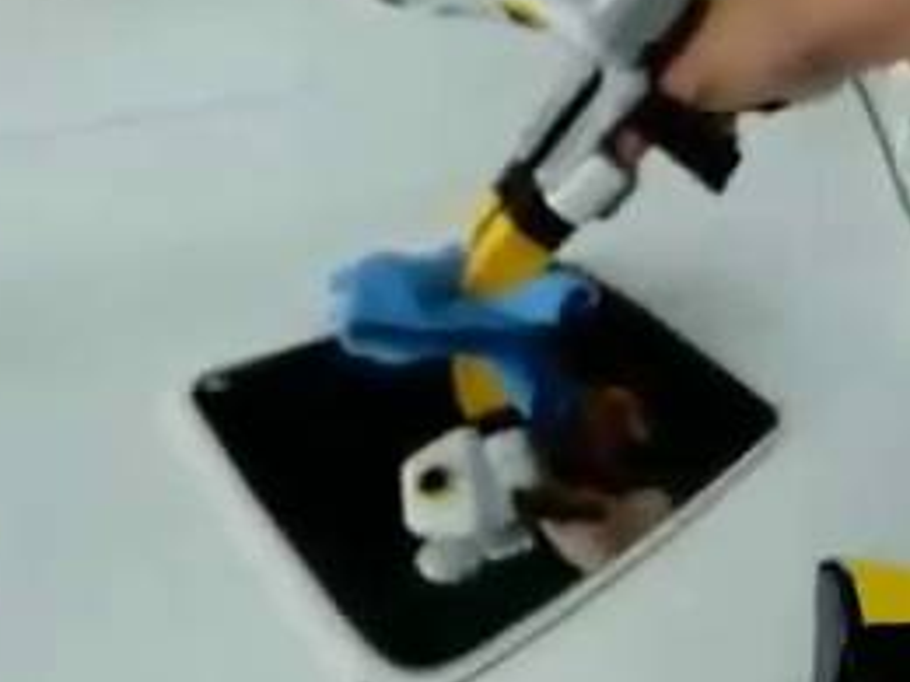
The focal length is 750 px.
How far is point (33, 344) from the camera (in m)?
0.315
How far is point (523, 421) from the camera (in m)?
0.300
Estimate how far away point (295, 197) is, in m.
0.463
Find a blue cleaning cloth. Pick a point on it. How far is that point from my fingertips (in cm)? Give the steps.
Where the fingertips would meet: at (361, 527), depth ≈ 12.4 cm
Blue cleaning cloth: at (400, 309), depth ≈ 33.7 cm
Ahead = object depth - fingertip depth = 33.7 - 12.4 = 21.3 cm
Right of the fingertips ≈ 1.4 cm
Down from the fingertips ≈ -1.9 cm
Distance = √(ahead² + right² + down²) = √(21.3² + 1.4² + (-1.9)²) = 21.4 cm
